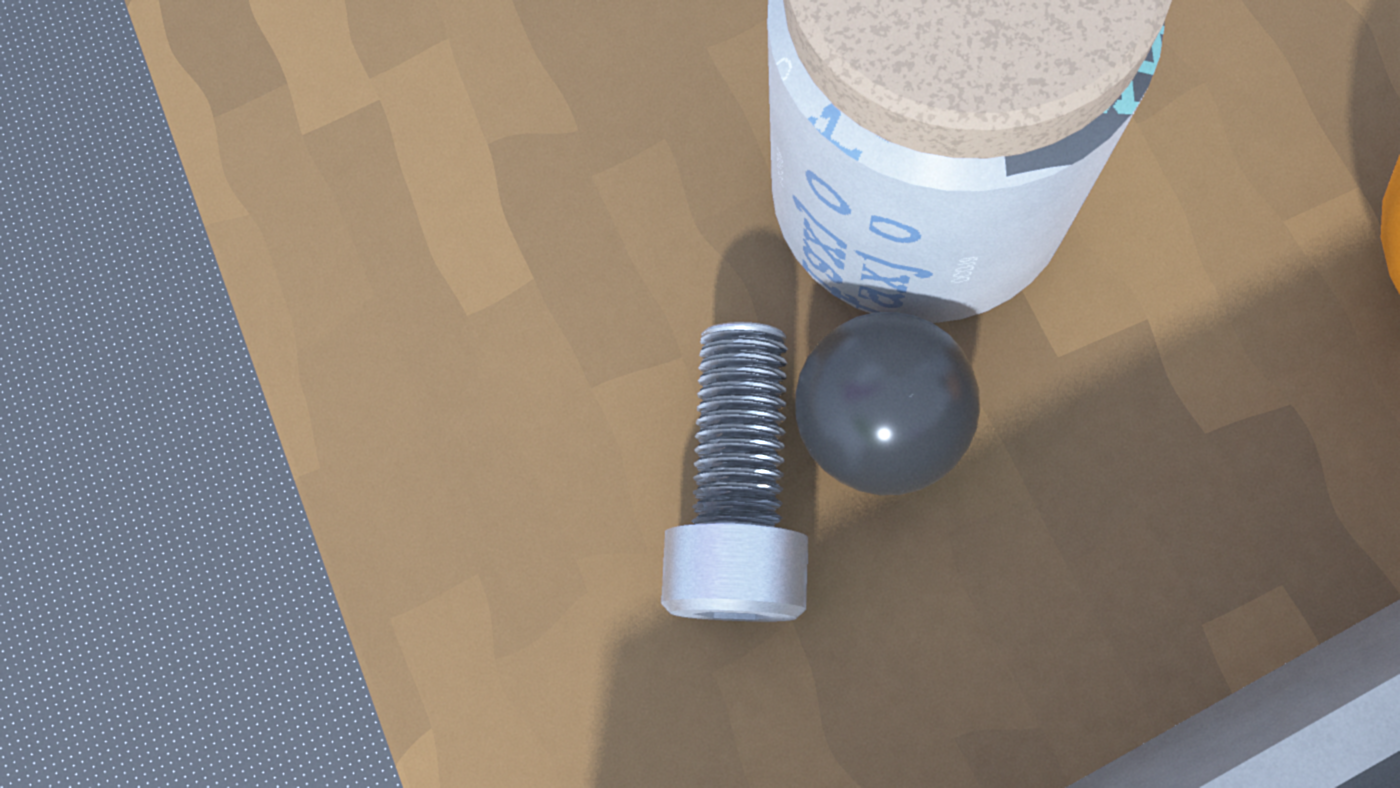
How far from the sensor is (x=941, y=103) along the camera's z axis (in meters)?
0.210

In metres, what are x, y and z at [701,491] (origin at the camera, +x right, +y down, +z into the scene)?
(0.000, 0.021, 0.281)

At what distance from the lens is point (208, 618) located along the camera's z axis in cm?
118.9

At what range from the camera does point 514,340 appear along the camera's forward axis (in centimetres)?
31.2

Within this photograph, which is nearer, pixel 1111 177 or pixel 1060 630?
pixel 1060 630

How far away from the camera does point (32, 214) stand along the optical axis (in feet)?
4.280

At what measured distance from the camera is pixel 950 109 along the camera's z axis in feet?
0.687

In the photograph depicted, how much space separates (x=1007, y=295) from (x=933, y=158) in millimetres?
79

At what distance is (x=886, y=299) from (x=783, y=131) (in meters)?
0.053

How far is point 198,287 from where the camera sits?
1.273 meters

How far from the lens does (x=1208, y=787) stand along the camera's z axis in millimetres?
206

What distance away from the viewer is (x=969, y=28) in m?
0.213

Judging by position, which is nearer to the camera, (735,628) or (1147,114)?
(735,628)

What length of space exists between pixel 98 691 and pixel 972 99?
1.179 m

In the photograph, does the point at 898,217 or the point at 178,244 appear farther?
the point at 178,244

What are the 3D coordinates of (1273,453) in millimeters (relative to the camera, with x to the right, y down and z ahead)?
(130, 13, 294)

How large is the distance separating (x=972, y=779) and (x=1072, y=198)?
125mm

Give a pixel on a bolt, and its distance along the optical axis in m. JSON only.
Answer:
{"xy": [737, 490], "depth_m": 0.277}
